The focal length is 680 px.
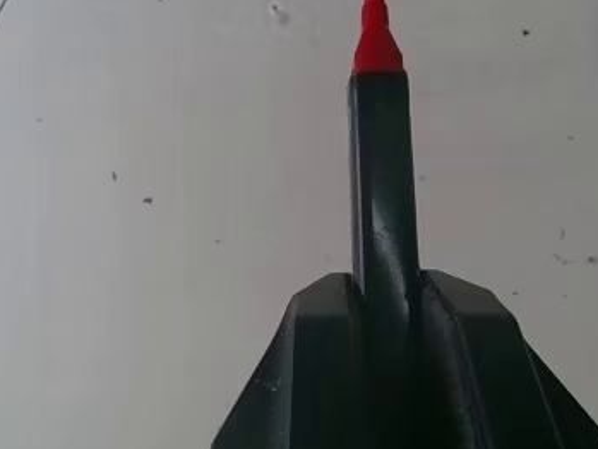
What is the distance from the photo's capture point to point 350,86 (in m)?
0.107

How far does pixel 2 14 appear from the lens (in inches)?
11.35

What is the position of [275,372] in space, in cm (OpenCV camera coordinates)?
(-0.2, 1.6, 7.1)

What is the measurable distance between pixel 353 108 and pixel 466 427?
0.052m

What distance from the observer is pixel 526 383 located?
66mm

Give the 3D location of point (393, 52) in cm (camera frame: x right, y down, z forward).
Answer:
(1.4, -2.6, 10.2)

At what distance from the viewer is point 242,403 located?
0.070m

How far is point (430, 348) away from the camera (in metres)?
0.079

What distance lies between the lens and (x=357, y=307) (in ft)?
0.278

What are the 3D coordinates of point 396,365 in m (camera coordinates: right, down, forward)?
(0.012, 0.017, 0.083)

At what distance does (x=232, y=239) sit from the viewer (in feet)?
0.636

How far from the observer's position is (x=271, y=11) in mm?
234

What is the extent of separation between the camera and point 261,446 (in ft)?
0.209
